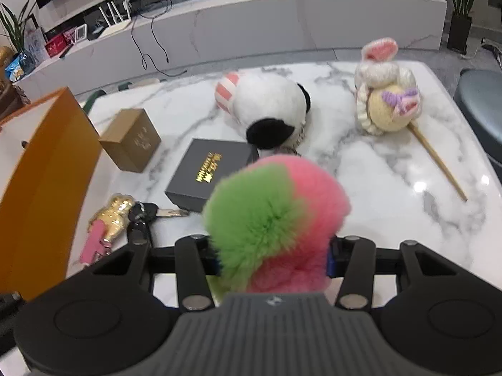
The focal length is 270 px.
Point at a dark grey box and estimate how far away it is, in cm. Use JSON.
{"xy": [210, 179], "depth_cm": 24.5}
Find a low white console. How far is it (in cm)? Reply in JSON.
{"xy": [244, 17], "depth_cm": 113.3}
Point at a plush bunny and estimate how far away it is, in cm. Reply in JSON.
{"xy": [385, 99], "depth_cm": 25.1}
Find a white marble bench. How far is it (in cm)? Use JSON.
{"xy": [387, 179], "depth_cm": 25.9}
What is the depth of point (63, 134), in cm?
26.0
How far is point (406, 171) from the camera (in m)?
0.262
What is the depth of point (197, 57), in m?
1.284
